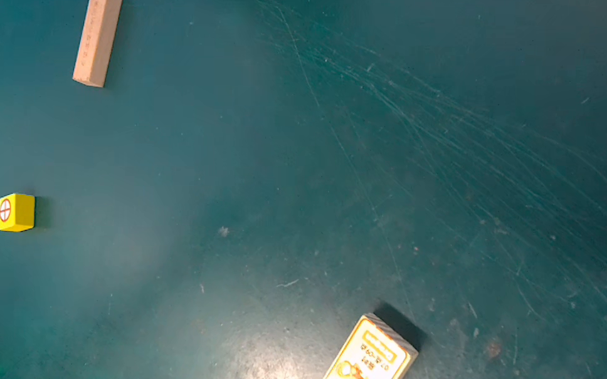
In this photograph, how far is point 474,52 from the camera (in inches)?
8.51

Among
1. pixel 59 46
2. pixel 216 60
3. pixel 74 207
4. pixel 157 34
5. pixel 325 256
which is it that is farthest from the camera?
pixel 59 46

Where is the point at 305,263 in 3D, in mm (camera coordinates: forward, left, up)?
(241, -1, -40)

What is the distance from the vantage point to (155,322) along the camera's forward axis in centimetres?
29.2

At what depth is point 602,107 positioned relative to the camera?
0.187 m

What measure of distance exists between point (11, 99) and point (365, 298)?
0.439 meters

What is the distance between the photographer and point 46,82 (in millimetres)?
413

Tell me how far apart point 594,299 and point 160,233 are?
0.257 m

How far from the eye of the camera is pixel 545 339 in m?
0.180

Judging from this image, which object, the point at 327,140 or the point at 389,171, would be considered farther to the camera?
the point at 327,140

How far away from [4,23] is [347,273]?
49.4 cm

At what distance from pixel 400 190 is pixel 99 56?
0.279 m

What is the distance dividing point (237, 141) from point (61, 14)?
27.3cm

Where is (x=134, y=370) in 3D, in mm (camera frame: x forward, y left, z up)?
(295, 126, -126)

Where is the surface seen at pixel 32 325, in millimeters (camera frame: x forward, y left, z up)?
(369, 254, -119)

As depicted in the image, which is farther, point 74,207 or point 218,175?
point 74,207

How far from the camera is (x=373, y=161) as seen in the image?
0.760ft

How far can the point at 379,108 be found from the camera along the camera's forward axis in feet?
0.772

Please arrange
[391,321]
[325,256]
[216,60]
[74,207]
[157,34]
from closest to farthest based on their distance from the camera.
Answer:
[391,321] < [325,256] < [216,60] < [157,34] < [74,207]

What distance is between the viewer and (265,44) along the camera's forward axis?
0.923ft

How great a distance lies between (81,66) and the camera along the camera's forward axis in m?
0.359

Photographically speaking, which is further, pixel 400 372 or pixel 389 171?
pixel 389 171

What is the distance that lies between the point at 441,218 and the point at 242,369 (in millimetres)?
144
